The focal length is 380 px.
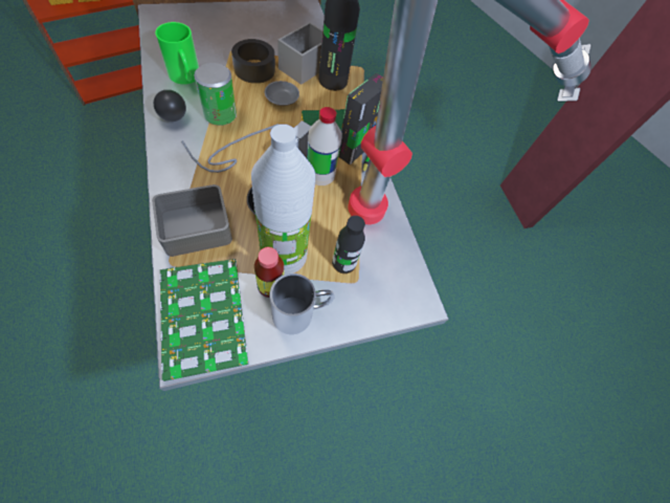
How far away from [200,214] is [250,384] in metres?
0.889

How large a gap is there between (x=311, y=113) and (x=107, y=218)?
1270 millimetres

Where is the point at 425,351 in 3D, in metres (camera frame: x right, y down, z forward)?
(0.372, 0.411, 1.563)

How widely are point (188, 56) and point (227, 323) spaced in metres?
0.625

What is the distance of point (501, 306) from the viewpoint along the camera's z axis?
170.1cm

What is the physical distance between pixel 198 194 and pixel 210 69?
27.5cm

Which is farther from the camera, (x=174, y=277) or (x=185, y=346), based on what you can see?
(x=174, y=277)

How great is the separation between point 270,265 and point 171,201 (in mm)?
271

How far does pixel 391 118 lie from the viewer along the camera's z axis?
1.806ft

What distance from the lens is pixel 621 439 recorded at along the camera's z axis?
58.52 inches

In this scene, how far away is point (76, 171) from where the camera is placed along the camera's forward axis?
1.779 m

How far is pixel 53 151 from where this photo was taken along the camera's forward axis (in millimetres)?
1817

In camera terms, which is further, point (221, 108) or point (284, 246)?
point (221, 108)

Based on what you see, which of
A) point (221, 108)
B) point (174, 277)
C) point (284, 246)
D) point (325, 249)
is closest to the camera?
point (284, 246)

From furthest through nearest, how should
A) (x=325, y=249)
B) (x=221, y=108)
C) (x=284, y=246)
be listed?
(x=221, y=108) > (x=325, y=249) > (x=284, y=246)

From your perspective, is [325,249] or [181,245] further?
[325,249]

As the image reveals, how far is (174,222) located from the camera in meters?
0.730

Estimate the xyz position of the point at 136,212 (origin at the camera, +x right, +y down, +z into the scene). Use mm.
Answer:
(-894, -177, 1714)

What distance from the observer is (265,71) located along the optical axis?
0.926 m

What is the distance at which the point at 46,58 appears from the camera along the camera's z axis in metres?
2.102

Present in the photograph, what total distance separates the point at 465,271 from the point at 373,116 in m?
1.174

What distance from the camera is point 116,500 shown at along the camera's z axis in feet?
3.986

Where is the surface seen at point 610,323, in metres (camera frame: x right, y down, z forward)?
(1.251, 0.325, 1.725)
